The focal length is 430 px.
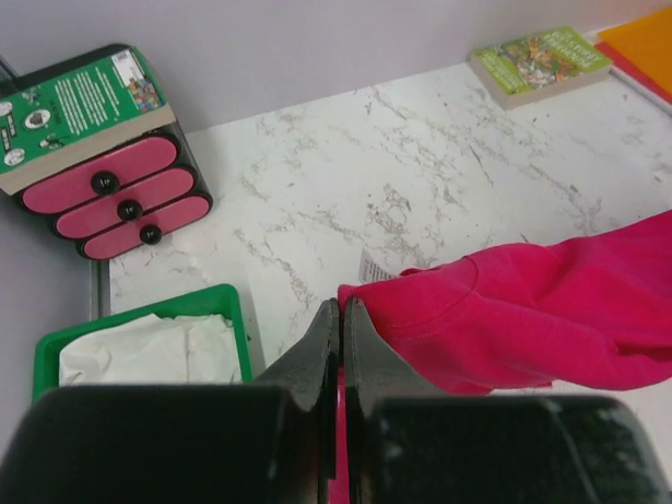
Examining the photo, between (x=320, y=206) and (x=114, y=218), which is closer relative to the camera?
(x=114, y=218)

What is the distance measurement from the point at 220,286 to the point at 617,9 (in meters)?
0.858

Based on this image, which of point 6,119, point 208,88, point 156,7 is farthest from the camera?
point 208,88

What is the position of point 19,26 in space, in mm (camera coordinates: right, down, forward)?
(-397, -283, 543)

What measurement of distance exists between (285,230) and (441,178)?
0.253 metres

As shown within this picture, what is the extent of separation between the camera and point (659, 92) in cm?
68.3

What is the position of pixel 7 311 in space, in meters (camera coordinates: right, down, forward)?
(-0.368, 0.066, 0.483)

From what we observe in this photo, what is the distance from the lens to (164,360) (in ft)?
1.781

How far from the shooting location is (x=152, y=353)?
21.60 inches

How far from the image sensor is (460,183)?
653 millimetres

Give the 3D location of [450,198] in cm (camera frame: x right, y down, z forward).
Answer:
(17.3, -8.1, 64.1)

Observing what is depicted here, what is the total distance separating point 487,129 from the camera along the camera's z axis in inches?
27.53

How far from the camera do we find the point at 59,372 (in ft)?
1.687

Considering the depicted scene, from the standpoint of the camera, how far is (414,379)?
0.080 m

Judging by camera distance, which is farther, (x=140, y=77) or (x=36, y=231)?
(x=36, y=231)

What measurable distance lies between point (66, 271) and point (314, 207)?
364mm

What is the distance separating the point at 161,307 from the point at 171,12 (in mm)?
394

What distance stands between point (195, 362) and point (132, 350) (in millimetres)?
82

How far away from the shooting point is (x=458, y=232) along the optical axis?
0.612 meters

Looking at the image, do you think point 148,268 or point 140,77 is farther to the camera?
point 148,268

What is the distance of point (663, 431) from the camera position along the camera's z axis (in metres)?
0.470

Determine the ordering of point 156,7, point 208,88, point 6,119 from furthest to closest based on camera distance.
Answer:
point 208,88 → point 156,7 → point 6,119

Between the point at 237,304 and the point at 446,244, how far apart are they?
0.297 metres
